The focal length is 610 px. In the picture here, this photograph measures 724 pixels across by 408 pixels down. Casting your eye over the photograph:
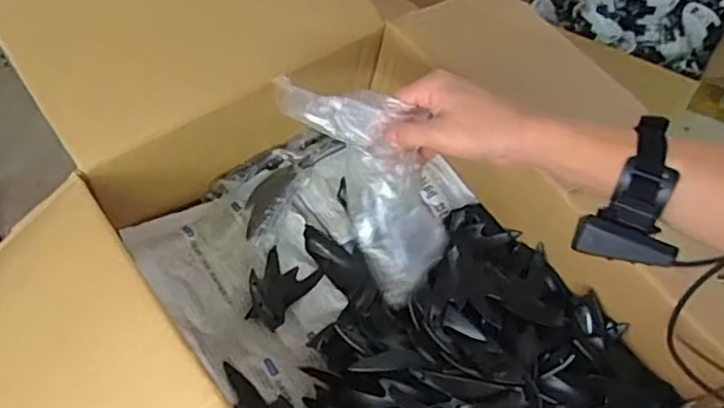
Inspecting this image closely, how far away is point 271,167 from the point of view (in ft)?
2.33

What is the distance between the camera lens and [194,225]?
2.183ft

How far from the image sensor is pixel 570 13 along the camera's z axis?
152.7 cm

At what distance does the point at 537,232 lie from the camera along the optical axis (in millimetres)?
643

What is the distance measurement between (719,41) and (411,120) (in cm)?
130.2

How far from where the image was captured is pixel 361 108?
0.48m

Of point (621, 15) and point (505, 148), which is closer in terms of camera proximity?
point (505, 148)

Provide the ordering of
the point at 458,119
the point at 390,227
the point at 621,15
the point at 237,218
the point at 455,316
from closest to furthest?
the point at 458,119
the point at 390,227
the point at 455,316
the point at 237,218
the point at 621,15

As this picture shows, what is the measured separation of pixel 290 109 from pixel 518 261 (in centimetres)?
31.8

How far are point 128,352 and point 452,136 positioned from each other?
0.30 m

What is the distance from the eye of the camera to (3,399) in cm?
48.5

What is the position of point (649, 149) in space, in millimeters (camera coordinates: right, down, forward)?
(204, -39, 433)

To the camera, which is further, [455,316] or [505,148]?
[455,316]

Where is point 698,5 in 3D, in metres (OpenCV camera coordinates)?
(0.804, -0.474, 1.460)

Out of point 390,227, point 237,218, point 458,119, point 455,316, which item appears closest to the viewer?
point 458,119

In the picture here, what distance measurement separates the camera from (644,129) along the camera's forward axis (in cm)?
44.6

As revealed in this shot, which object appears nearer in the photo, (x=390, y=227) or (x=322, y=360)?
(x=390, y=227)

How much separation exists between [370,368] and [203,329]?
0.563 feet

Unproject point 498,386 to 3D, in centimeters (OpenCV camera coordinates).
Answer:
(12.2, 16.3, 54.5)

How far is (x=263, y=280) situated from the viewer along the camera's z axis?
63.5 cm

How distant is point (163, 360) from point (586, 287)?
41.1 centimetres

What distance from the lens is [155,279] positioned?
611mm

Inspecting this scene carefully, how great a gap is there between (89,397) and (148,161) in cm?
21.4
